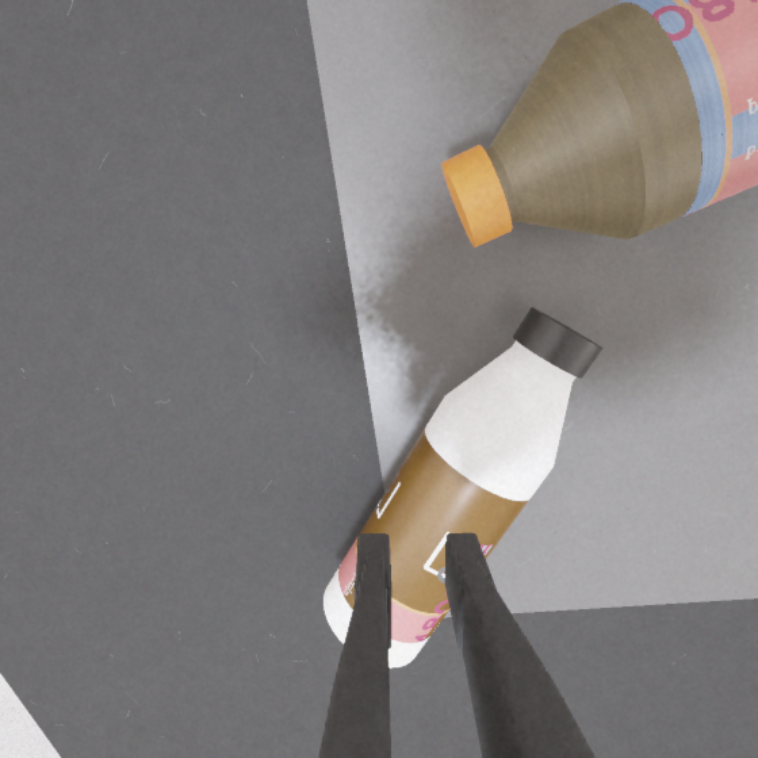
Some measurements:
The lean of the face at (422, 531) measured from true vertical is 66°.
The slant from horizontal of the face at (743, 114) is 16°.
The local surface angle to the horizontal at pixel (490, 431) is 31°.
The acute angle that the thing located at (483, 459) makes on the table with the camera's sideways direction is 62°.
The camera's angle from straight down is 17°.
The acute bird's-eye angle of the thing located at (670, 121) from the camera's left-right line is 25°.
